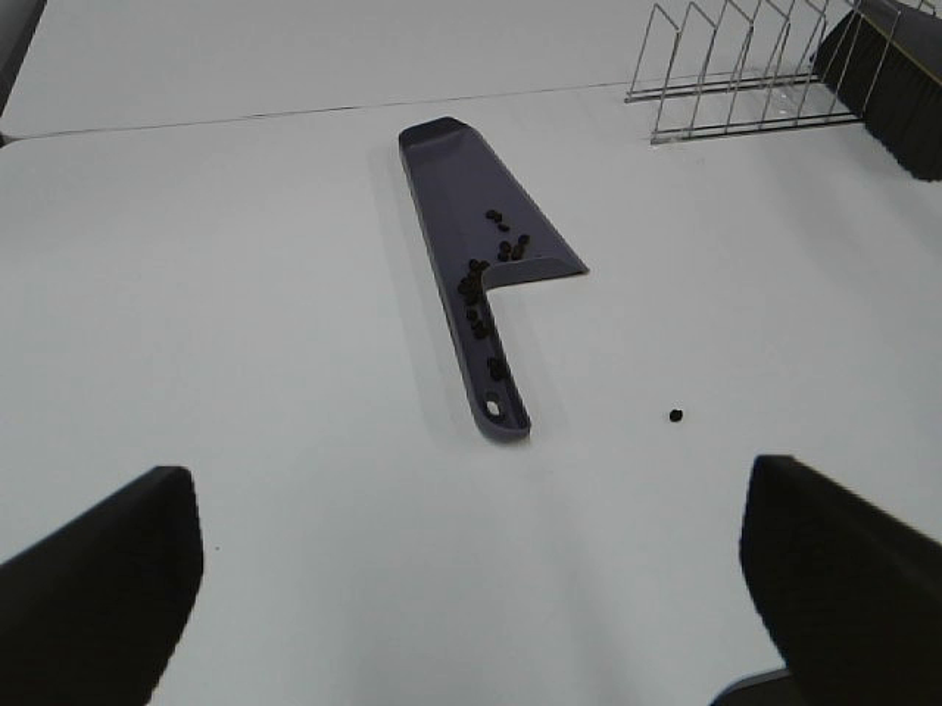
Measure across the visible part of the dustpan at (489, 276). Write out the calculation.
Actual span ≈ 10.6 cm
Endpoints: (439, 291), (575, 252)
Span in pixels = √((575 - 439)² + (291 - 252)²) = 141 px
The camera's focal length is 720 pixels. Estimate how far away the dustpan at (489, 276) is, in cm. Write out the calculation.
Distance = focal length × actual span / span in pixels = 720 × 10.6 / 141 = 54.1 cm
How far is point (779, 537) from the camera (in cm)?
10.9
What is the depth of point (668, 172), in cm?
60.1
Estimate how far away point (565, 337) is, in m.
0.485
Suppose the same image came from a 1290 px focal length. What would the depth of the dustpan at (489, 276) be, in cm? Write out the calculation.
Distance = focal length × actual span / span in pixels = 1290 × 10.6 / 141 = 97.0 cm
